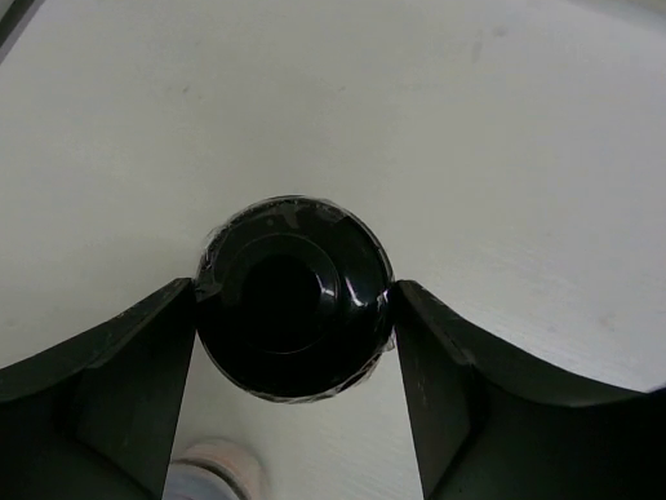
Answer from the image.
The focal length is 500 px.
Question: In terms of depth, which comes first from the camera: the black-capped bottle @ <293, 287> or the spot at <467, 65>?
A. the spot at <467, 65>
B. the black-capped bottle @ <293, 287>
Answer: B

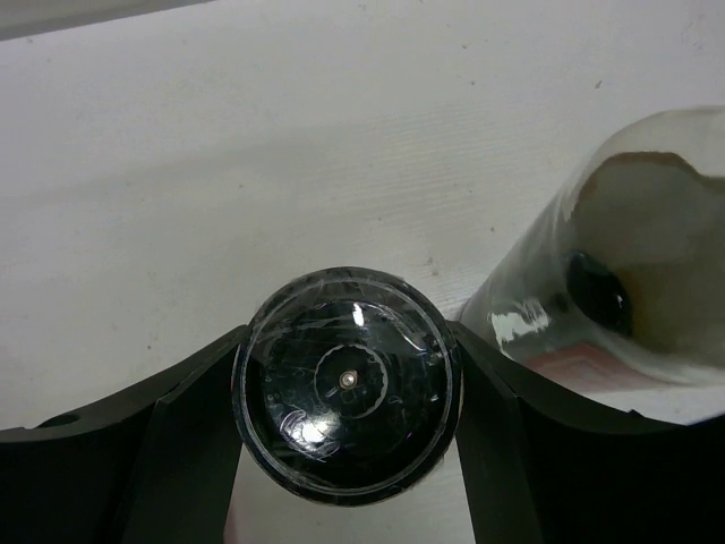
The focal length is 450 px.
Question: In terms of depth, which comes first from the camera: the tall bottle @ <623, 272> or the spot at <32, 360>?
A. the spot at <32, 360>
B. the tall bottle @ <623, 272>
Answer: B

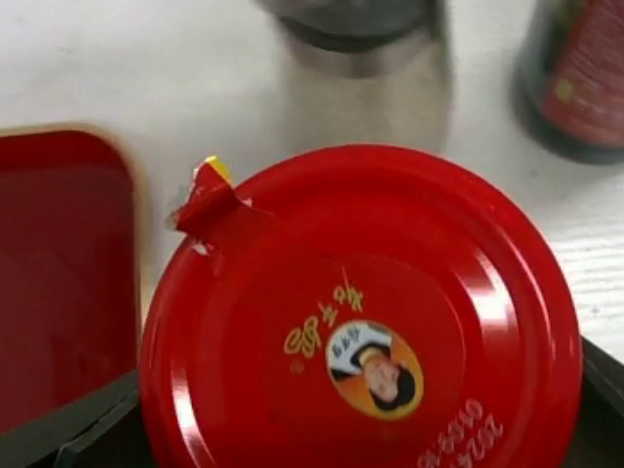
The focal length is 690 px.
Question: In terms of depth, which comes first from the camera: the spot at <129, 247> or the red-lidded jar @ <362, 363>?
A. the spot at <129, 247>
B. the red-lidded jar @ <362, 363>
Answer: B

